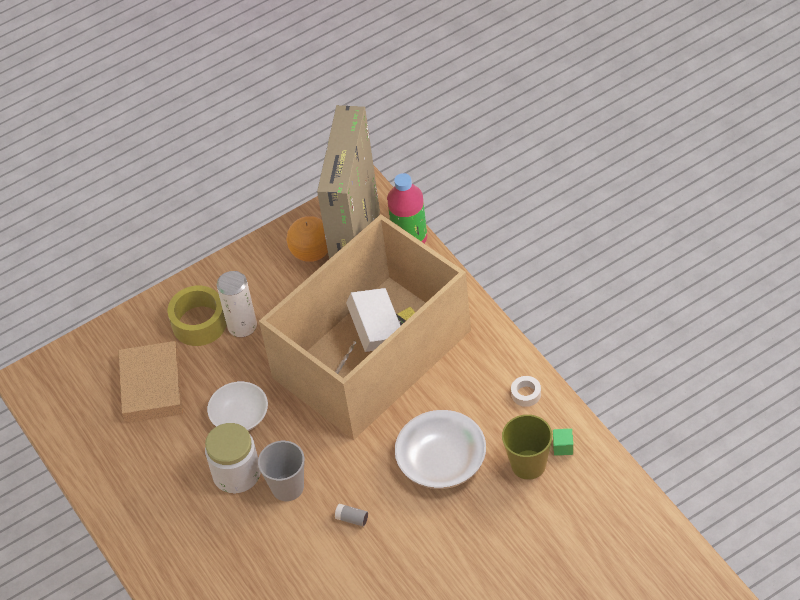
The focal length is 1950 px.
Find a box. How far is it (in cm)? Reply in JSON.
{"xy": [347, 179], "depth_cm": 329.9}
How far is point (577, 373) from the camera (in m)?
4.475
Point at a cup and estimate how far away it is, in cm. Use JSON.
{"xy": [527, 445], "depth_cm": 327.4}
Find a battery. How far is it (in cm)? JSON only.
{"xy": [351, 515], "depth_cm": 321.2}
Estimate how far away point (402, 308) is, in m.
3.484
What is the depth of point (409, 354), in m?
3.315
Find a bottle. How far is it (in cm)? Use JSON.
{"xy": [407, 207], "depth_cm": 347.2}
